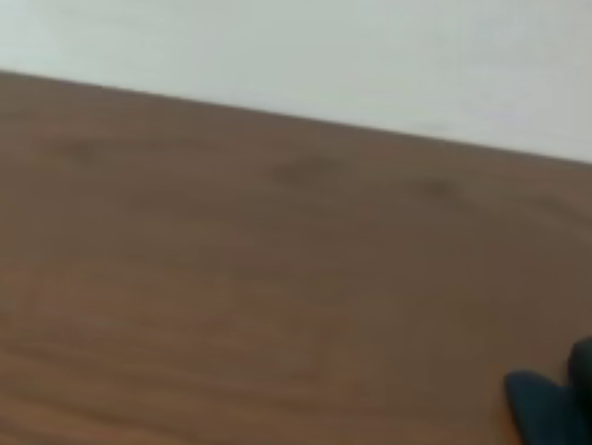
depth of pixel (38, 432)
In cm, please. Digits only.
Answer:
32.0
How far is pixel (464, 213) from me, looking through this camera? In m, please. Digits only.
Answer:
0.535
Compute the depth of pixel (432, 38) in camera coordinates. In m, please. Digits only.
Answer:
0.585
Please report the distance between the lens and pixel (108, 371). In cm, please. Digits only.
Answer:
35.6
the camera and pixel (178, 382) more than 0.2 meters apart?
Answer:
Yes
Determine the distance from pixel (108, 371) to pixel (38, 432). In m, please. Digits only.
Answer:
0.044
